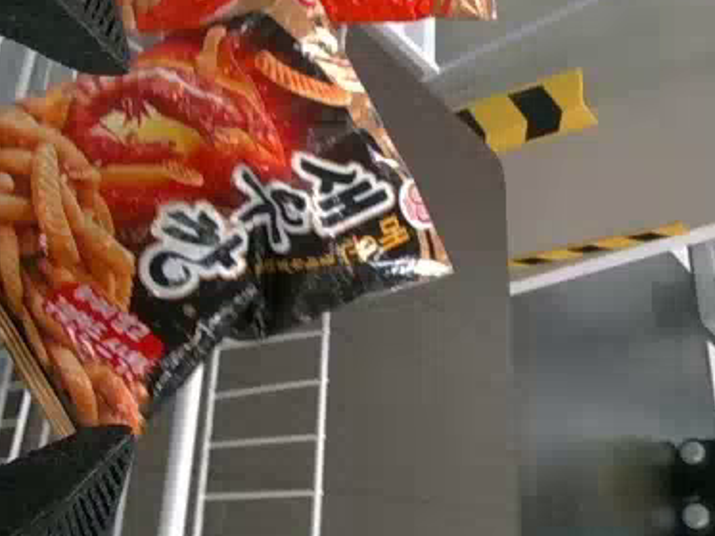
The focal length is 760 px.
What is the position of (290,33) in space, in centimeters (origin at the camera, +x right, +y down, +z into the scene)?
(-3.2, -11.3, 36.3)

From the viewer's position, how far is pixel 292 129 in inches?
13.95

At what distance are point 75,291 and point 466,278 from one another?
83.0 centimetres

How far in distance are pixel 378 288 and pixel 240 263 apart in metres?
0.065

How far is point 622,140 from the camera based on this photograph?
1679 mm

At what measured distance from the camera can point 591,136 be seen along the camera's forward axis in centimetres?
167.7

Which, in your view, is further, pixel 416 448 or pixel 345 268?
pixel 416 448

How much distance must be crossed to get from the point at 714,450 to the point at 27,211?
4.190 meters

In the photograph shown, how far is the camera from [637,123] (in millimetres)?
1610

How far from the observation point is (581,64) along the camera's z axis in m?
1.601

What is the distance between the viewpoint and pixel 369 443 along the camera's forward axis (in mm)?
841

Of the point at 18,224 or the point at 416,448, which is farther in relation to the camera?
the point at 416,448

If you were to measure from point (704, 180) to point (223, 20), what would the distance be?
1738 millimetres

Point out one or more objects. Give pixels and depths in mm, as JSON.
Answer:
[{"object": "black bag", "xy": [163, 203], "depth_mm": 330}]

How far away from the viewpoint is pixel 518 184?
1.896m

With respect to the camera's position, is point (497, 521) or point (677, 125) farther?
point (677, 125)

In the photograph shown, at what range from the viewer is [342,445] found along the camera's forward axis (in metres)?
0.805

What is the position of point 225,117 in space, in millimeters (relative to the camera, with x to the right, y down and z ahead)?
(-57, -65, 332)
